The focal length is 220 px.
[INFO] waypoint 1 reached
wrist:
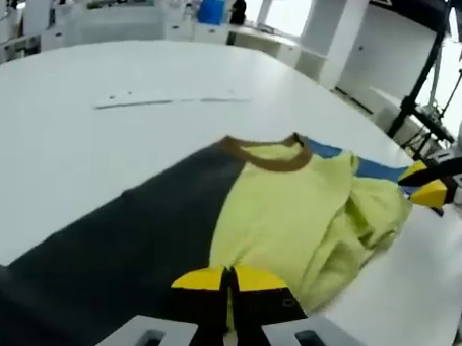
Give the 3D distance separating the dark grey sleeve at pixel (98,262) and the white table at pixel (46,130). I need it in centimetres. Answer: 21.6 cm.
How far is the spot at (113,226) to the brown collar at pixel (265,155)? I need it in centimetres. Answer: 19.2 cm.
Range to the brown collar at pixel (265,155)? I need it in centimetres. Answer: 26.9 cm.
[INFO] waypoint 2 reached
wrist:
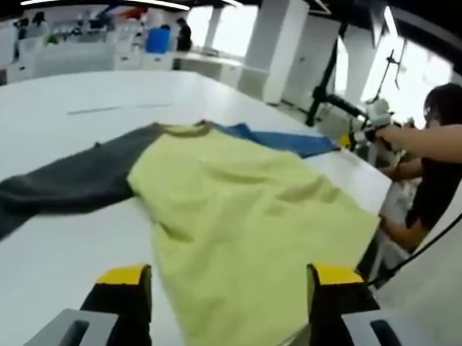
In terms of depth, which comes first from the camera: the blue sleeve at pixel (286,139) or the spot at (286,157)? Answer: The spot at (286,157).
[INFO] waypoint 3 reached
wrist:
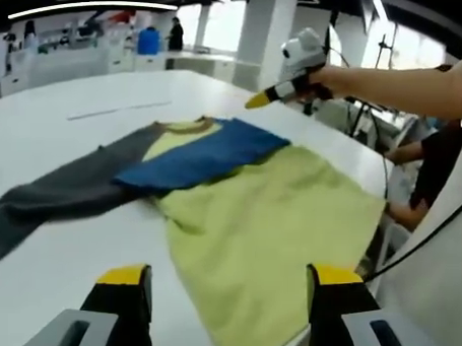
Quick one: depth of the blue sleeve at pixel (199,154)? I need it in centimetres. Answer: 32.8 cm.
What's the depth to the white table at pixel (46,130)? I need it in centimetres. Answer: 34.3 cm.
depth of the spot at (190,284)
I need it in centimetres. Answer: 17.1 cm.
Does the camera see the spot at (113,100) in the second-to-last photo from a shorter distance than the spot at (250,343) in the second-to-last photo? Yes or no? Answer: No.
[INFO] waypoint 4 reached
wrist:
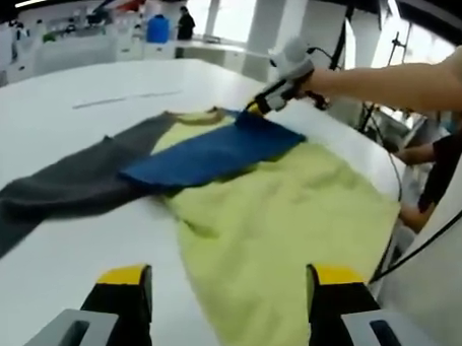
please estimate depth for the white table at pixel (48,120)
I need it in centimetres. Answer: 32.6 cm.
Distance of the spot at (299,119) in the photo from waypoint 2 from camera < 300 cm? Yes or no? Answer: No.
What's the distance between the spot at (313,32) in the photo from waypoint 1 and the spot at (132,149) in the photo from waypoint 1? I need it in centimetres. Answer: 456.9 cm.
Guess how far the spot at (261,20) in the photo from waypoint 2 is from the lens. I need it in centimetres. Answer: 364.1 cm.
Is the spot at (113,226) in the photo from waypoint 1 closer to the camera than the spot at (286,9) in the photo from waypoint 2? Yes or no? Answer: Yes.
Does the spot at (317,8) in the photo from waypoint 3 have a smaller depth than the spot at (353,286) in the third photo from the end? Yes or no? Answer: No.
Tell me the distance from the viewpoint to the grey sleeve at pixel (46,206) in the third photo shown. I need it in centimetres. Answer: 18.1 cm.
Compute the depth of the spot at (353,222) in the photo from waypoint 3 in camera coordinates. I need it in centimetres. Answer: 27.9 cm.
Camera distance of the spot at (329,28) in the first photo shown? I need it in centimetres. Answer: 305.8 cm.
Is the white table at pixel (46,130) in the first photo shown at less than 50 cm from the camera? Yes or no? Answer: Yes.
